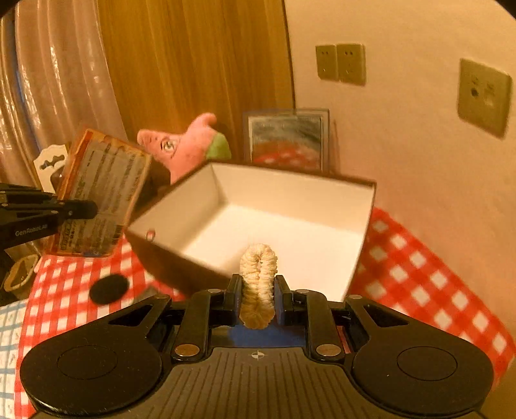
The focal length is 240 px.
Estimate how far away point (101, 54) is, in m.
0.871
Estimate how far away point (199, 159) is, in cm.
54.0
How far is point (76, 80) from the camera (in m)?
0.905
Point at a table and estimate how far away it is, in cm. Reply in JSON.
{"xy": [419, 258], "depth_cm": 34.8}
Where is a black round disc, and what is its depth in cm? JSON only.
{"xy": [108, 288], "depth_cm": 38.4}
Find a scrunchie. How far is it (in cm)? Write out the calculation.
Position in the image: (258, 284)
Edges: (258, 243), (258, 329)
Span in the image = 329 − 243 = 86 px
True span ≈ 5.1 cm
Distance = focal length × true span / span in the image = 240 × 5.1 / 86 = 14.2 cm
